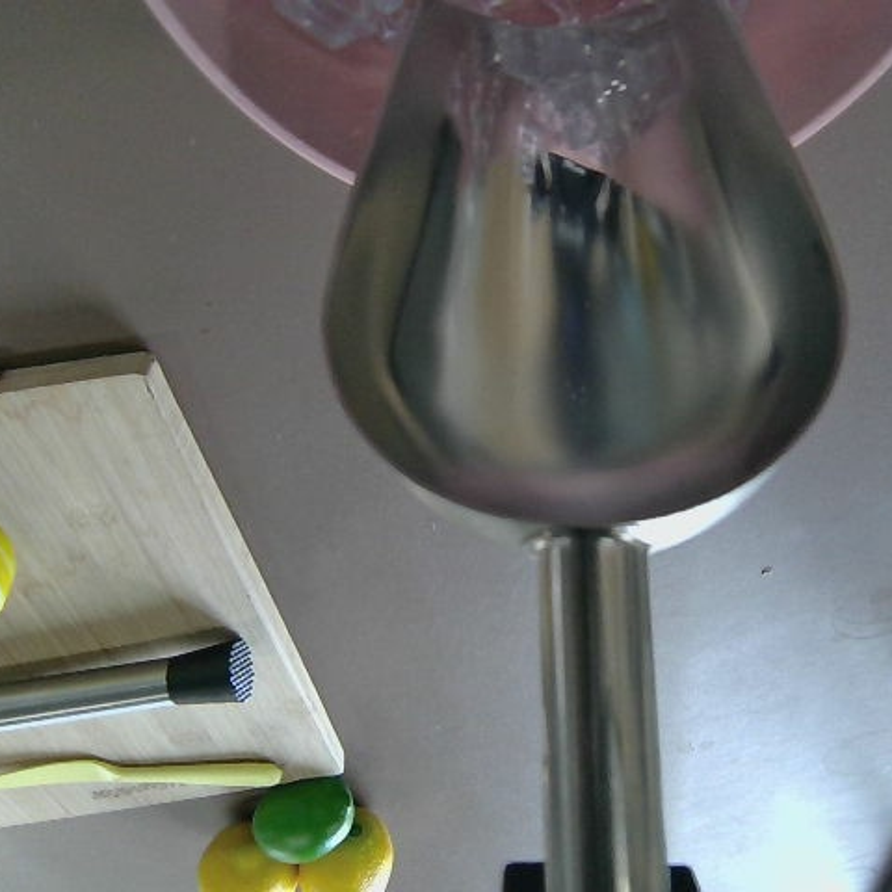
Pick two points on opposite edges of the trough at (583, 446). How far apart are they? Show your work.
True size ~ 6.0 cm
Edges: (372, 446), (790, 446)
Size in the image = 790 - 372 = 418 px
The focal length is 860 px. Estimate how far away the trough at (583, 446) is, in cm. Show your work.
Distance = focal length * true size / size in the image = 860 * 6.0 / 418 = 12.3 cm
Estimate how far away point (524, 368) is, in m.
0.119
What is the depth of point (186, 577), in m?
0.416
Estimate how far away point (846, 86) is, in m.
0.212
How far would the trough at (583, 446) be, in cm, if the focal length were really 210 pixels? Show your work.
Distance = focal length * true size / size in the image = 210 * 6.0 / 418 = 3.0 cm
